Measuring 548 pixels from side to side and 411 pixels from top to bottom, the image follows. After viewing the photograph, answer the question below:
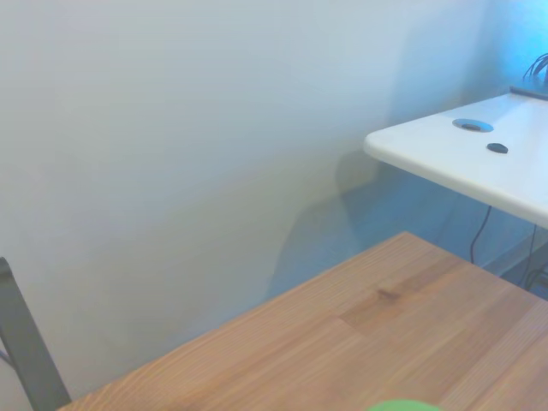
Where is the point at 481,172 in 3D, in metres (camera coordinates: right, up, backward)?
(0.303, 0.052, -0.768)

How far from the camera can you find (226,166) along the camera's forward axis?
794mm

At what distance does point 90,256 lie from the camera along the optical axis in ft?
2.279

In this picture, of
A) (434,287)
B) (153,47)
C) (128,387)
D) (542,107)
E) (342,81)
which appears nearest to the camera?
(128,387)

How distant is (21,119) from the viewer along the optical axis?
1.859 ft

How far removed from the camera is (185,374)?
15.61 inches

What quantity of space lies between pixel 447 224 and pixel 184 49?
98.9cm

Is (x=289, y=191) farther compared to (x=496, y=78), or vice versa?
(x=496, y=78)

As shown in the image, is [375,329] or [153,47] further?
[153,47]

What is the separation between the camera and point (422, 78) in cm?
106.3

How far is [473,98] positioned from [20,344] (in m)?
1.123

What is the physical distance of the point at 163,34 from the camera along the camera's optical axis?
2.096 ft

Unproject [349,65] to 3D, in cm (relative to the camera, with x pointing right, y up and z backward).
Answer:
(13.1, 24.3, -89.6)

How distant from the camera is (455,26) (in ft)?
3.496

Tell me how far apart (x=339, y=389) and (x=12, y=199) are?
42.1 centimetres

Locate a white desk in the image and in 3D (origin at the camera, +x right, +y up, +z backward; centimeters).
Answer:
(479, 163), at (31.2, 6.8, -80.2)

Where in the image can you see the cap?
(402, 404)

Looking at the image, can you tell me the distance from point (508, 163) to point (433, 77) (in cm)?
34.6

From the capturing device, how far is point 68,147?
61.5cm
